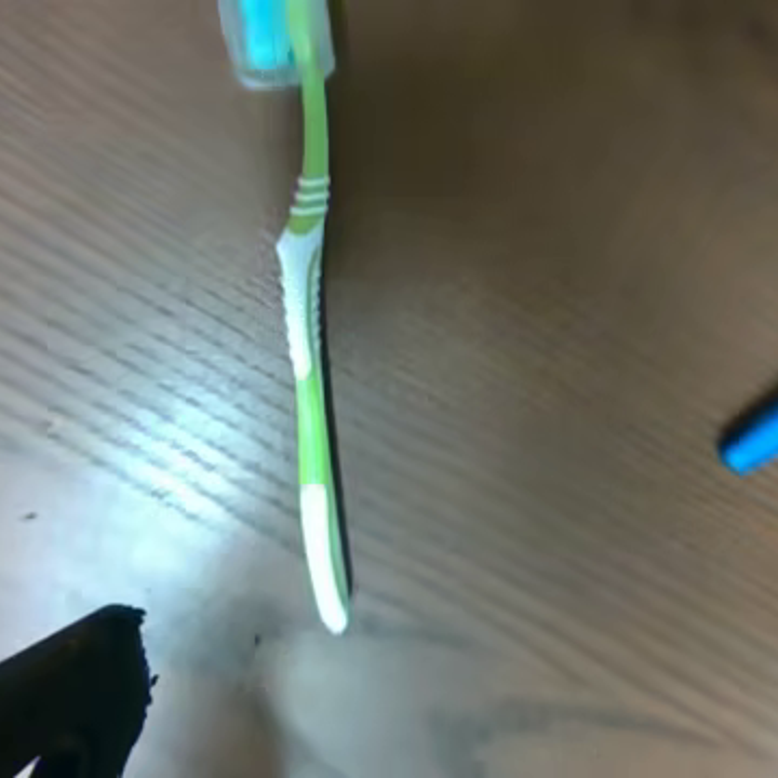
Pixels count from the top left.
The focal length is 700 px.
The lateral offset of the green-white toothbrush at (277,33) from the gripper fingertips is 47 mm left.
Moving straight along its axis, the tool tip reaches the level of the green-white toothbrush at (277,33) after 122 mm.
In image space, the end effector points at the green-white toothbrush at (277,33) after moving up.
